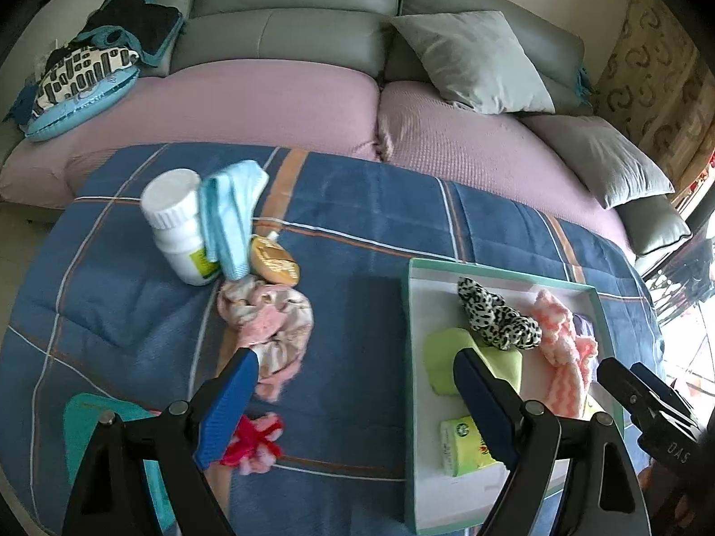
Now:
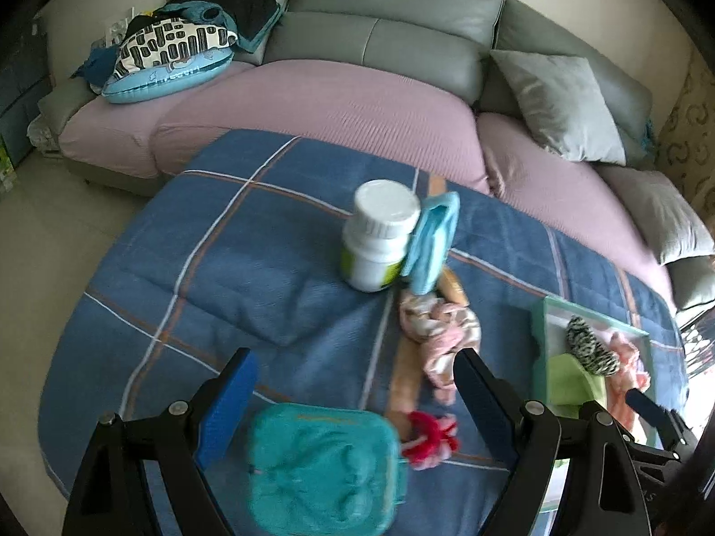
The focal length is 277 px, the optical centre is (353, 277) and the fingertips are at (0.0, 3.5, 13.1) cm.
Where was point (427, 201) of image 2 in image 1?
[207, 178]
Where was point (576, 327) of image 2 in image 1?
[464, 292]
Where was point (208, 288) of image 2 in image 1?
[76, 303]
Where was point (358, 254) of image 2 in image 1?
[162, 249]
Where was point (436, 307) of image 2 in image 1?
[254, 291]
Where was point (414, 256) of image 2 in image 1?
[211, 240]
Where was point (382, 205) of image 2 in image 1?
[159, 195]
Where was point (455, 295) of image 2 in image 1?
[273, 274]
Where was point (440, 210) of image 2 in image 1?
[214, 184]
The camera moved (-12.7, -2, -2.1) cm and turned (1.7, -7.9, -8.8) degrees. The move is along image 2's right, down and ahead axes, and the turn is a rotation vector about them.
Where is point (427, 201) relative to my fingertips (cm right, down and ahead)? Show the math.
Same point in image 1: (207, 178)
Lens distortion: too large to triangulate
Depth ≈ 20.6 cm
Right of the camera ≈ 5.8 cm
Down from the camera ≈ -5.9 cm
Offset = (right, down, depth) − fingertips = (5.8, -5.9, 20.6) − (0.0, 3.5, 13.1) = (5.8, -9.4, 7.5) cm
Between the fingers? no
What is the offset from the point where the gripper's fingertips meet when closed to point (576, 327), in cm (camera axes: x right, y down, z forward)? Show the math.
Same point in image 1: (464, 292)
Lens distortion: too large to triangulate
Depth ≈ 23.1 cm
Right of the camera ≈ 24.8 cm
Down from the camera ≈ 5.6 cm
Offset = (right, down, depth) − fingertips = (24.8, 5.6, 23.1) − (0.0, 3.5, 13.1) = (24.8, 2.1, 10.0) cm
Between the fingers? no
